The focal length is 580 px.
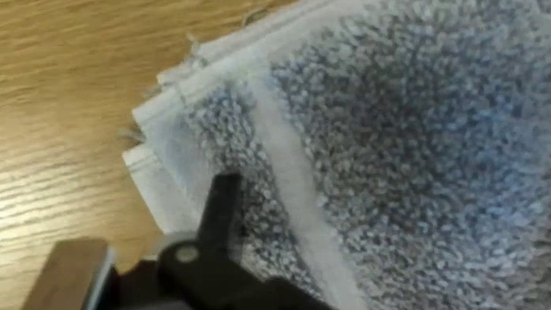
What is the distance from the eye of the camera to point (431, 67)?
149 mm

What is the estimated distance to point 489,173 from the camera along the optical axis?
0.155m

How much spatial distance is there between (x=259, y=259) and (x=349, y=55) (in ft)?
0.212

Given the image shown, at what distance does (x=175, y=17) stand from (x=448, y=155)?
0.281 feet

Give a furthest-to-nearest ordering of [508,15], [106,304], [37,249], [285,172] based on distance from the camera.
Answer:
[37,249] → [285,172] → [508,15] → [106,304]

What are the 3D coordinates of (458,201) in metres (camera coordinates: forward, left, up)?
(0.159, -0.051, -0.013)

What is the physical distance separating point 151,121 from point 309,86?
4.7 centimetres

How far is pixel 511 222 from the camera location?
15.9cm

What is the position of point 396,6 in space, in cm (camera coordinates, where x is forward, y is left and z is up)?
(14.6, -3.1, 3.8)

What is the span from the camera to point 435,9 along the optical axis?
0.475ft

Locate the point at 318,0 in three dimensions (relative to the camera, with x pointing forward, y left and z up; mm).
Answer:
(154, -12, 42)

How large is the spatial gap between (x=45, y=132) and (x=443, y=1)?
126 millimetres

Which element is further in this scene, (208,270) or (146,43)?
(146,43)

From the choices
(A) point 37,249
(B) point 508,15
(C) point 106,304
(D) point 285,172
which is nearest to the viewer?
(C) point 106,304

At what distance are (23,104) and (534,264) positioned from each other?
16.0 cm

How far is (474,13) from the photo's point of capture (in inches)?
5.64

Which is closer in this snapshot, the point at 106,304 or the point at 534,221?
the point at 106,304

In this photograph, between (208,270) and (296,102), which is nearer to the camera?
(208,270)

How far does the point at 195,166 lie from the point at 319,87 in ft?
0.141

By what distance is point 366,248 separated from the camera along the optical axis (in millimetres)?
168

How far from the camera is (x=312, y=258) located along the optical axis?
0.170 metres

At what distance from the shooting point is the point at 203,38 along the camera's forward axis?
16.5 centimetres

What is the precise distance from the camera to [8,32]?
0.177 metres
